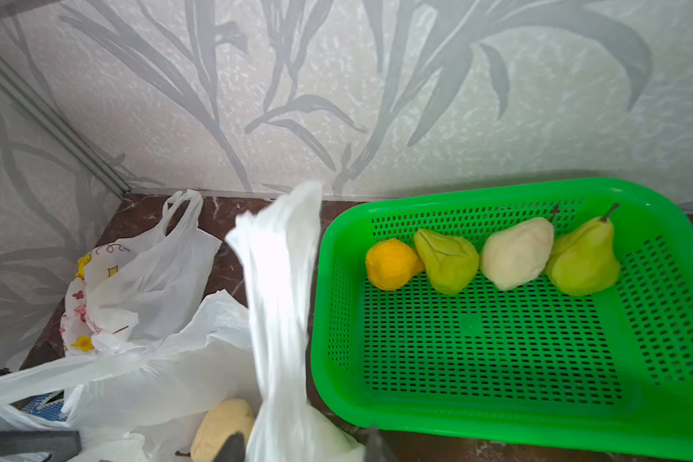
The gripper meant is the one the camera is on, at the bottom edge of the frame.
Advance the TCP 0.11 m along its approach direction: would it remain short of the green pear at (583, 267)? yes
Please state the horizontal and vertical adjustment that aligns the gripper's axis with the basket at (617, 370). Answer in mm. right 348 mm / down 154 mm
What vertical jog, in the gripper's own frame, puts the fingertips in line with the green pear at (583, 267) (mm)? down 63 mm
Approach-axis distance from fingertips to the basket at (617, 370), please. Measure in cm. about 19.9 cm
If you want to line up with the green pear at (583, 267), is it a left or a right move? right
